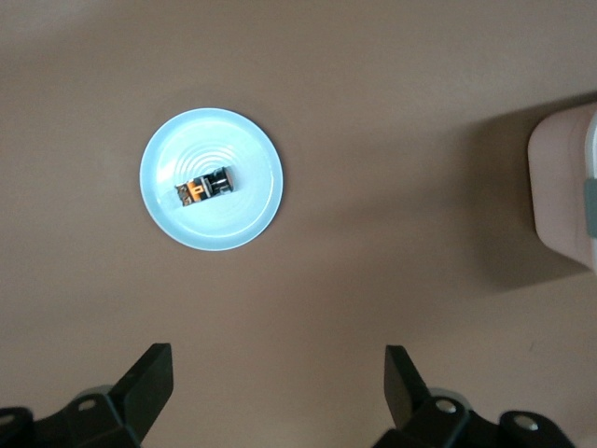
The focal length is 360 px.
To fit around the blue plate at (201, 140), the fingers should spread 18.5 cm.
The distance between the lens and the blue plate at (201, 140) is 47.4 cm.
